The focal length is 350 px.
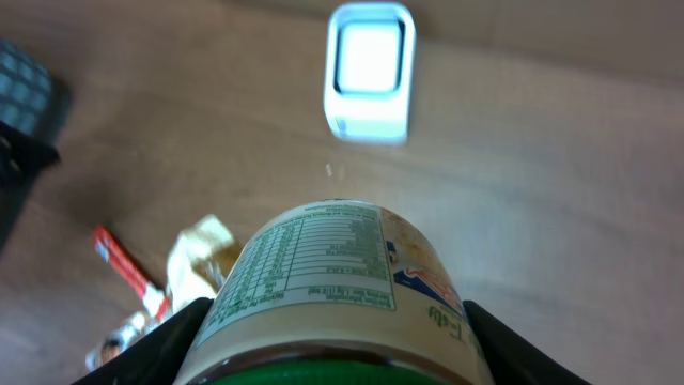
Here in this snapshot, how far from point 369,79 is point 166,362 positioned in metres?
0.33

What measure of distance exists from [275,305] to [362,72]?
327mm

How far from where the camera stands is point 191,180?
1.490 ft

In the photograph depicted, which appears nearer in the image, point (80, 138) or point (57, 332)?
point (57, 332)

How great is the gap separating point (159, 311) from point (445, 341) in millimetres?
416

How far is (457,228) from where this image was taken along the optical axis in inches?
14.59

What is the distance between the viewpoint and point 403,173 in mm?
396

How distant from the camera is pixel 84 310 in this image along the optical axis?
1.458 ft

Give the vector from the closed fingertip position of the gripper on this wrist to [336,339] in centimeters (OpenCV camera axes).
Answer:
(0.0, -0.9, -3.6)

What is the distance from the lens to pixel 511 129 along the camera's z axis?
38.1cm

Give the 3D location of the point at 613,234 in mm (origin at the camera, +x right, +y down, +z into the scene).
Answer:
(271, 43, 338)

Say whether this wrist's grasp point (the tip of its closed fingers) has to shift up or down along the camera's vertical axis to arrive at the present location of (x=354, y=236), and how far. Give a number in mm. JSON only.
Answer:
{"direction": "up", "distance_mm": 24}

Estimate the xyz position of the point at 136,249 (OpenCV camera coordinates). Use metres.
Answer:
(-0.264, 0.076, 0.449)

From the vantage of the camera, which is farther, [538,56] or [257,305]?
[538,56]

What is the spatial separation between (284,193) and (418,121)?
0.18 metres

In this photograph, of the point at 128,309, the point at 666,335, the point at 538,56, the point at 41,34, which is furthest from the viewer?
the point at 41,34

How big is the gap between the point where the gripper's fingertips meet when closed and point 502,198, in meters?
0.33

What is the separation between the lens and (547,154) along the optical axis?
1.206 ft

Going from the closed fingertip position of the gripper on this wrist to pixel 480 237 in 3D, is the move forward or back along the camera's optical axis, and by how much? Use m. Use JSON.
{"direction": "forward", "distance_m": 0.269}

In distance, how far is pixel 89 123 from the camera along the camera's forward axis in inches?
20.26

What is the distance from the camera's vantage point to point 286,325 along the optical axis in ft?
0.21

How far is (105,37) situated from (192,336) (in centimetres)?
64.3

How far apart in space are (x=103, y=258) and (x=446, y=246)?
437mm

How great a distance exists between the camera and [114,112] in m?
0.51

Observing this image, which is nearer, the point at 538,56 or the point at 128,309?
the point at 538,56

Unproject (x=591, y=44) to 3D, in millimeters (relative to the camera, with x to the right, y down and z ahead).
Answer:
(282, -164, 383)

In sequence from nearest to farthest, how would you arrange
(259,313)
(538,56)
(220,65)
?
(259,313) → (538,56) → (220,65)
